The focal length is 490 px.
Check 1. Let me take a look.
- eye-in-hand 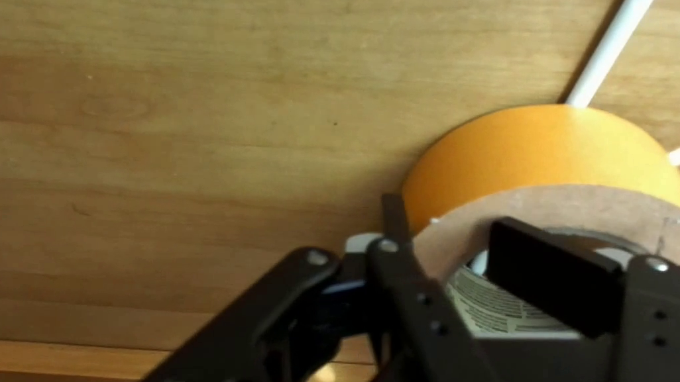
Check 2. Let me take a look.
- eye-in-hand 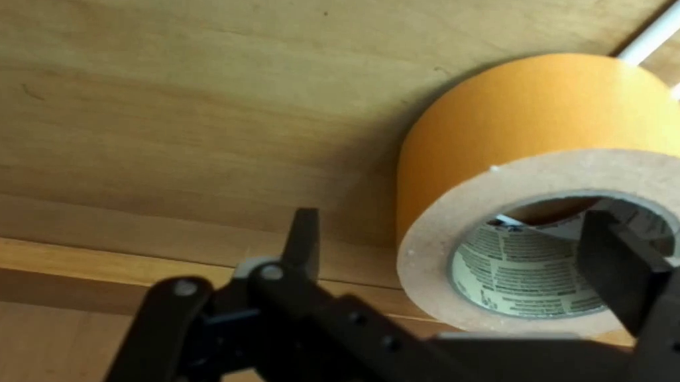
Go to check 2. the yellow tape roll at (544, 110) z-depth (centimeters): 15.1
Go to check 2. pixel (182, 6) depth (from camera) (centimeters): 16.9
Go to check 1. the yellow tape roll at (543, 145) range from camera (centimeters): 15.7
